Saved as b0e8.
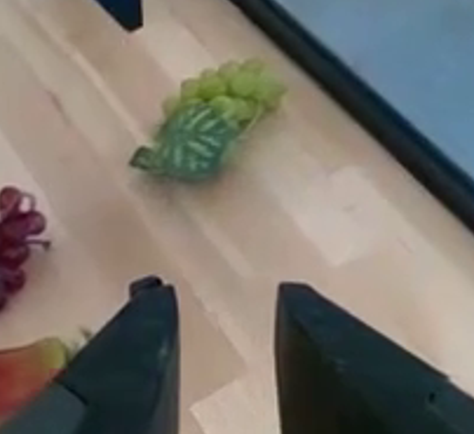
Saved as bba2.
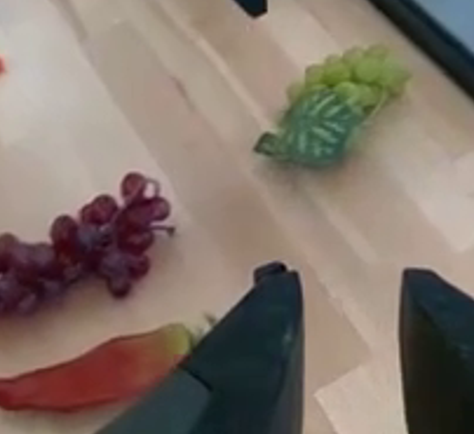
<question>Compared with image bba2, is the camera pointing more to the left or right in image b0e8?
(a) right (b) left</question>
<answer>a</answer>
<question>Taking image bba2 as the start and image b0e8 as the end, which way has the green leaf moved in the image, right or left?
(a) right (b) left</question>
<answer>b</answer>
